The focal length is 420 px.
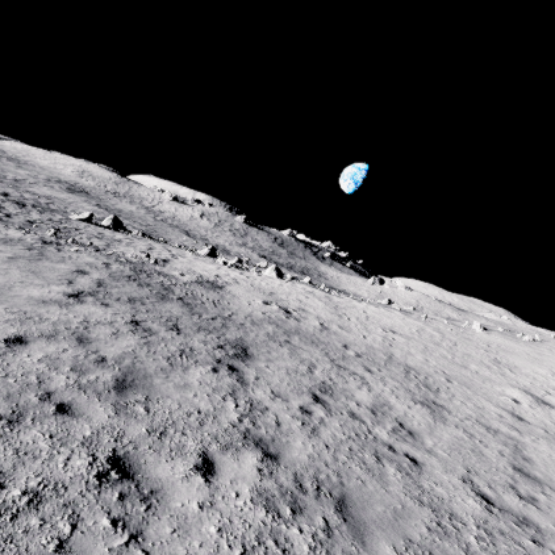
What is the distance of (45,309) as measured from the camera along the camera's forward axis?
9.65 metres

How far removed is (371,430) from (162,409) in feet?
13.8

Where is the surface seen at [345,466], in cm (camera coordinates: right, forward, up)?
(111, 695, -293)

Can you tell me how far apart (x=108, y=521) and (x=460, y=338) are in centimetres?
2117

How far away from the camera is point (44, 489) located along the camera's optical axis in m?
4.59

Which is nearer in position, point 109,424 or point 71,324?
point 109,424

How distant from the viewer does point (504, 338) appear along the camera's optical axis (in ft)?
80.8

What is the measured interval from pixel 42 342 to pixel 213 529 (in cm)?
485

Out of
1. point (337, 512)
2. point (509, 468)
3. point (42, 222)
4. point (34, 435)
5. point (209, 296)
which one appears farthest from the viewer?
point (42, 222)

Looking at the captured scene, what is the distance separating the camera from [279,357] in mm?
11823

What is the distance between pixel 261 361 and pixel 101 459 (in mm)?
5871

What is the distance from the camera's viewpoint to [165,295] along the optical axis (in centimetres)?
1512

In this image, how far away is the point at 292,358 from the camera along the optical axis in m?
12.1

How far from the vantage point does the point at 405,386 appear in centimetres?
1256

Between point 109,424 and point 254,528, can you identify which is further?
point 109,424

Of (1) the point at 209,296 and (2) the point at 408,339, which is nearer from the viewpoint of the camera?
(1) the point at 209,296

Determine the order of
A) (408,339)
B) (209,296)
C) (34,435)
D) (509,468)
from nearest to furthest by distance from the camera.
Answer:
(34,435)
(509,468)
(209,296)
(408,339)

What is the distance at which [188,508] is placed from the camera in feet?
16.4

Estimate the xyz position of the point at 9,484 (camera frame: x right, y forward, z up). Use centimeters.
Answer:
(-251, 451, -193)

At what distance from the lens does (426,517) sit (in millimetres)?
6230

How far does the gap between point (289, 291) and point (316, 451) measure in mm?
19529

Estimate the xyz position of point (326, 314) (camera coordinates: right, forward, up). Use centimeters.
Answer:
(253, 2104, -178)

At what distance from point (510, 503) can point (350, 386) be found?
14.7ft
